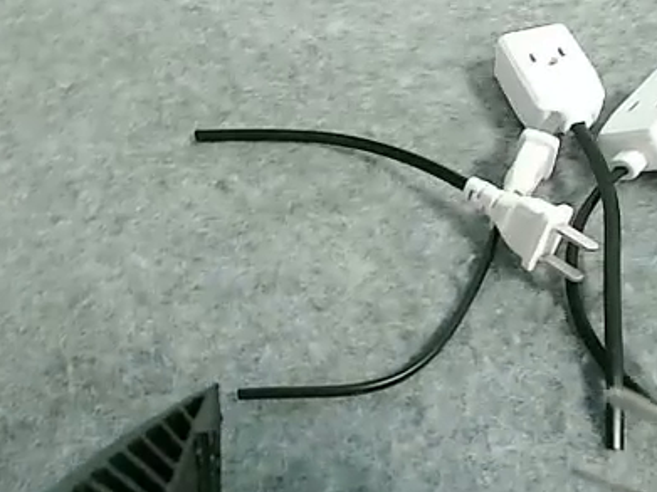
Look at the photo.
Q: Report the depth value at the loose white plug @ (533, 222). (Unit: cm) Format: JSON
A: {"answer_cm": 25.6}
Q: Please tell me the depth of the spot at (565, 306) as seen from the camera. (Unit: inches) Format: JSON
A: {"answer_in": 9.9}
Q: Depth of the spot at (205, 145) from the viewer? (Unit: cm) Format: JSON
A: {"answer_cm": 30.4}
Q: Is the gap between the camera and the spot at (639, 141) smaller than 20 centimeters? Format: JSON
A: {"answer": false}
